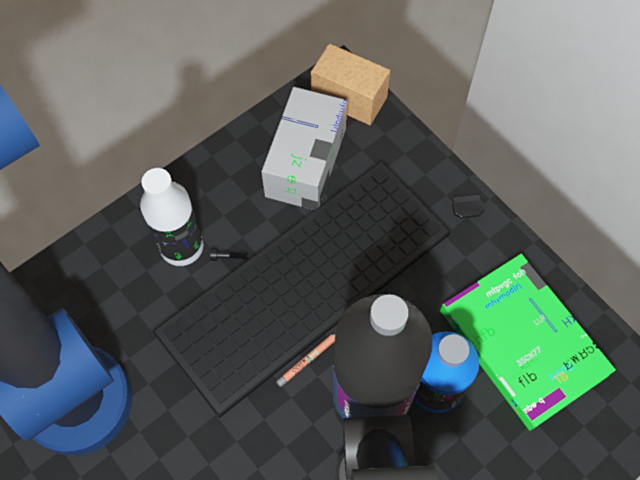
In camera coordinates, the box near 351,82 has a depth of 106.5cm.
Of the surface at 415,173 and the bottle near 170,218, the shallower in depth is the bottle near 170,218.
The distance from the camera to the keyboard near 299,287 is 100.4cm.
The surface at 581,208 appears at a camera distance of 160.4cm.
